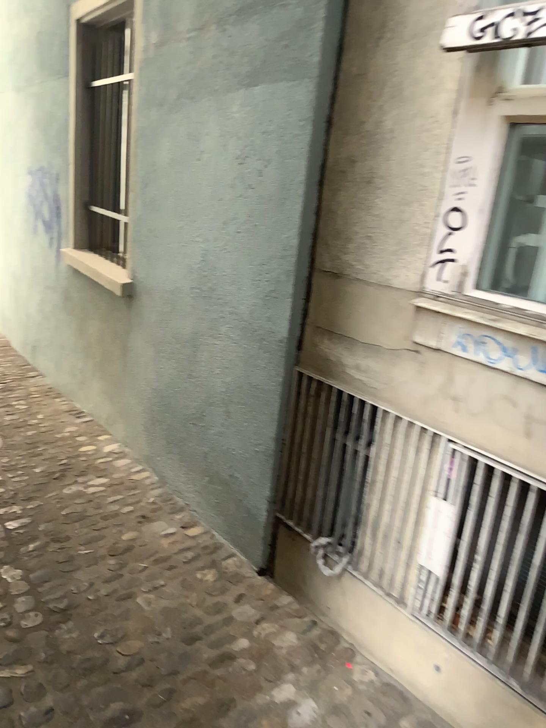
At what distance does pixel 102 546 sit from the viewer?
8.69 feet

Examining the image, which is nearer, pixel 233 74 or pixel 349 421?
pixel 349 421

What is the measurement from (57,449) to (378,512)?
236 centimetres

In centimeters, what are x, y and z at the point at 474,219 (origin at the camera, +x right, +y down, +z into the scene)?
(54, -36, 161)

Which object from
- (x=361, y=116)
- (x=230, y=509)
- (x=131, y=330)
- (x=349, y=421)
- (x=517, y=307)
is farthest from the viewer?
(x=131, y=330)

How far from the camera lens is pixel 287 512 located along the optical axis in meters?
2.37

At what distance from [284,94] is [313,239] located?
1.67ft

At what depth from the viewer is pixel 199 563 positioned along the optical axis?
2.55 meters

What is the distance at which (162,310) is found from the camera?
3.19m

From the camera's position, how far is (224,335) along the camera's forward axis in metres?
2.61

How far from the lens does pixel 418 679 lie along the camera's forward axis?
6.14 ft

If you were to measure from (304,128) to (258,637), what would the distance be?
1.77 metres

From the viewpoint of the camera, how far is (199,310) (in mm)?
2801

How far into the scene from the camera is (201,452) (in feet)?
9.37

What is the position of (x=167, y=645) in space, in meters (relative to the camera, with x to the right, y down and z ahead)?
(-0.36, 1.00, 2.09)

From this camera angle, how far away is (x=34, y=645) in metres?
2.05

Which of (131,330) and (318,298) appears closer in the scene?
(318,298)

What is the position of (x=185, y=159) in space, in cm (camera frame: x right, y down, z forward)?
(-41, -93, 286)

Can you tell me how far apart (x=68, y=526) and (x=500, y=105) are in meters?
2.44

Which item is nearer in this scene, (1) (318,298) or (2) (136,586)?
(1) (318,298)

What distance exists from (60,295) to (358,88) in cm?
340

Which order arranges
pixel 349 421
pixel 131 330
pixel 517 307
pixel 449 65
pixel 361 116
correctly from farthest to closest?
1. pixel 131 330
2. pixel 349 421
3. pixel 361 116
4. pixel 449 65
5. pixel 517 307

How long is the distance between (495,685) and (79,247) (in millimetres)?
3897
